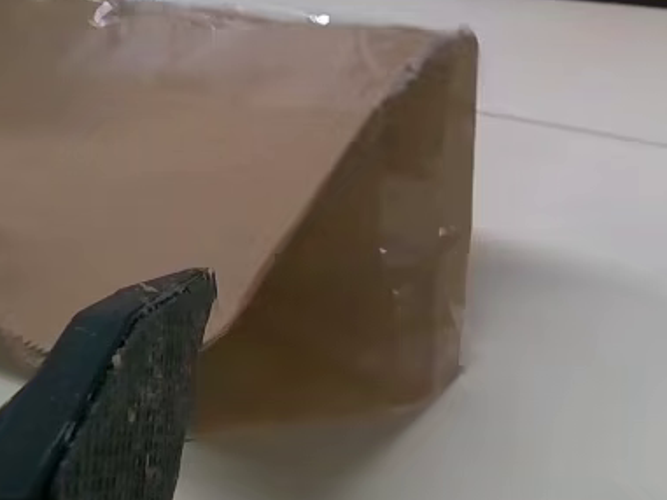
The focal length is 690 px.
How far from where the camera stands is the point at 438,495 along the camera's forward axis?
0.578ft

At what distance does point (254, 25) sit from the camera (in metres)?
0.210

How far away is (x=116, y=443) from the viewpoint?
72mm

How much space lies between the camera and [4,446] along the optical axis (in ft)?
0.207

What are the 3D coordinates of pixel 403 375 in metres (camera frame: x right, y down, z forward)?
(0.020, 0.035, 0.196)

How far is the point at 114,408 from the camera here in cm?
7.1

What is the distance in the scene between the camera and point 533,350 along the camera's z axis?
0.209 m

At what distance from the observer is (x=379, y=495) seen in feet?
0.585

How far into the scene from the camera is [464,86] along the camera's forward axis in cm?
16.2

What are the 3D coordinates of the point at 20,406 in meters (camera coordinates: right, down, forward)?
(-0.029, 0.015, 0.067)

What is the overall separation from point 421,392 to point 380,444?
0.020 metres

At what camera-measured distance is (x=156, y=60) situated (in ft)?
0.726

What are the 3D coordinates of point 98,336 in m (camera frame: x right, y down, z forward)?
(-0.025, 0.009, 0.076)
